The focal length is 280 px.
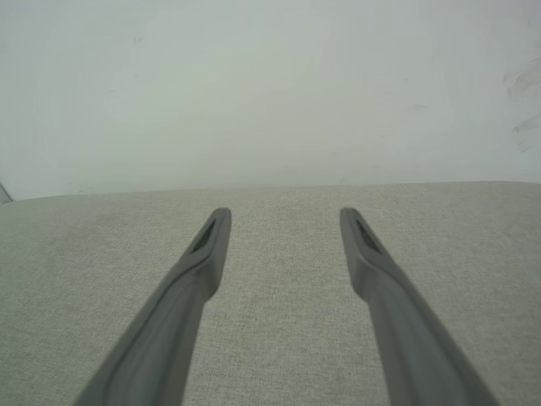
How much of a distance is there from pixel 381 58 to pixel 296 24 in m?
0.167

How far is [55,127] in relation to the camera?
2.339 ft

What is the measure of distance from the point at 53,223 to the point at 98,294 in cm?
24.6

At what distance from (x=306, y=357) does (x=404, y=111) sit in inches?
19.67

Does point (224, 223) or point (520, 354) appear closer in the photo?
point (224, 223)

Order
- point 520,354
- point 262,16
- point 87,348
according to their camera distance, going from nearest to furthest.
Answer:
point 520,354, point 87,348, point 262,16

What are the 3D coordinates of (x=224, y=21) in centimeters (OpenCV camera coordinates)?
(-8.7, -34.2, 51.0)

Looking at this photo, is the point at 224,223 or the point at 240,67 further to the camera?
the point at 240,67

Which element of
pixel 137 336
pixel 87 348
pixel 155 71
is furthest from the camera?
pixel 155 71

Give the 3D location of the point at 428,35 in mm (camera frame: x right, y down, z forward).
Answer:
(276, -293, 457)

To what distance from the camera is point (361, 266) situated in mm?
81

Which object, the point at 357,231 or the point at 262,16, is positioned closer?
the point at 357,231

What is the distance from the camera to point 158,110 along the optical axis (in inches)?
24.81

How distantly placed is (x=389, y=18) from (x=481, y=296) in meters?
0.464

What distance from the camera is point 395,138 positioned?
0.558 metres

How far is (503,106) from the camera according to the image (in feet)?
1.595

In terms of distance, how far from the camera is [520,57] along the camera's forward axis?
1.448ft

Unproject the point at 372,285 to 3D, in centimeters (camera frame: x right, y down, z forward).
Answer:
(2.9, 2.3, 7.7)

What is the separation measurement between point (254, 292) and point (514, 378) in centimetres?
20.6

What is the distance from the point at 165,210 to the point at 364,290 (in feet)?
1.312

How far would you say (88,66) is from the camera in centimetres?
60.7

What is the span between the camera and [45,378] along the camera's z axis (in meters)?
0.224

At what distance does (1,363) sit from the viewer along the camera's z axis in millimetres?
241
